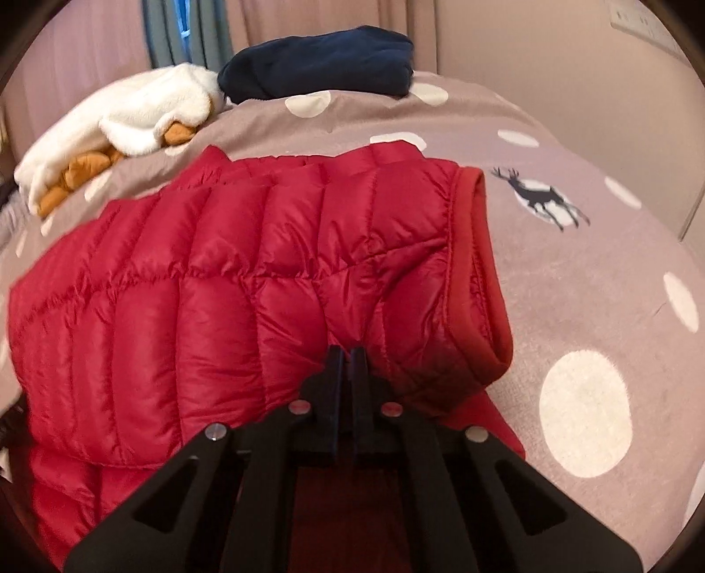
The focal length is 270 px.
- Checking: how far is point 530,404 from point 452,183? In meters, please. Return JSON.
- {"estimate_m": 0.10}
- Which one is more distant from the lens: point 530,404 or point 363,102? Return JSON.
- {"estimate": "point 363,102"}
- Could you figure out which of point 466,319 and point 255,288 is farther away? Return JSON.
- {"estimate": "point 255,288"}
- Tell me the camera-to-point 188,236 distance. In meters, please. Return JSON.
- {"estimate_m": 0.12}
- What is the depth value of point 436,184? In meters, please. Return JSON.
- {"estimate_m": 0.10}
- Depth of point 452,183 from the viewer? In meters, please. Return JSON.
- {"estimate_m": 0.10}
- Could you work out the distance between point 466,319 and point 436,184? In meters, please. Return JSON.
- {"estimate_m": 0.06}
